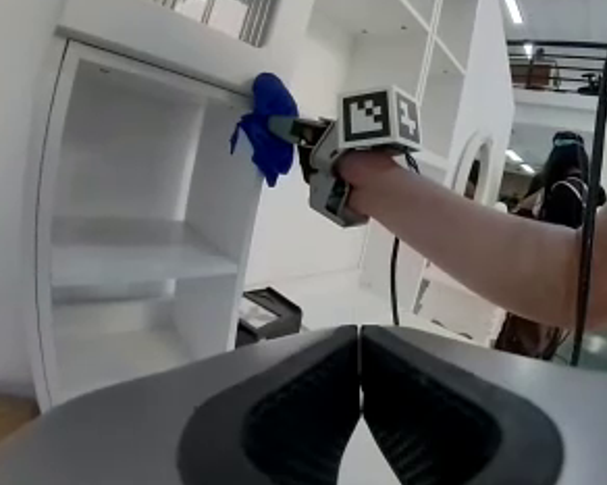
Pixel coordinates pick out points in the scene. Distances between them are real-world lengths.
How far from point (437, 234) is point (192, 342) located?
525 mm

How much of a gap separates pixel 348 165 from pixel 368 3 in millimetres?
512

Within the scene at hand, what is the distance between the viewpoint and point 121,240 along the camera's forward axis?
469mm

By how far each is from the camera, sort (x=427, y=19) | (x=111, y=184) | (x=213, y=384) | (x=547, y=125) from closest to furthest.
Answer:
1. (x=213, y=384)
2. (x=111, y=184)
3. (x=427, y=19)
4. (x=547, y=125)

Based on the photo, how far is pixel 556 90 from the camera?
3347mm

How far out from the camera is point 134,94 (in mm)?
504

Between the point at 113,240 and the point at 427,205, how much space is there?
44.4 cm

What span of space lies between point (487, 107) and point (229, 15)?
1.933 m

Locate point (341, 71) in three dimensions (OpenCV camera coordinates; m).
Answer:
(0.097, -0.475, 0.786)

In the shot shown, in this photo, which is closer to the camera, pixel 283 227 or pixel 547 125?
pixel 283 227

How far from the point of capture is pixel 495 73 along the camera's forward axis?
1.657 metres

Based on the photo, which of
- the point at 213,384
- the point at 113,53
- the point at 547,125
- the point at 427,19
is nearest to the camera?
the point at 213,384

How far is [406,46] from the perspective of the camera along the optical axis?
0.664 meters

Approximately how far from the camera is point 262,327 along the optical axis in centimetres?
66.9

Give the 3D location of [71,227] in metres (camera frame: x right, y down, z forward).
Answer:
(-0.366, -0.008, 0.459)

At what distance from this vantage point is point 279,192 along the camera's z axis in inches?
32.06

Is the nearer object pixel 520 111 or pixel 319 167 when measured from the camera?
pixel 319 167

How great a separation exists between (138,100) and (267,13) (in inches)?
11.97

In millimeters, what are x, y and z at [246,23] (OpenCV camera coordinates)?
(-83, -272, 341)

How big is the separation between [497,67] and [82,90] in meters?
2.295

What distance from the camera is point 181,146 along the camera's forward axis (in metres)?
0.602

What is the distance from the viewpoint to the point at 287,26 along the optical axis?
37.1 cm

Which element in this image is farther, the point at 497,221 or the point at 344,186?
the point at 344,186
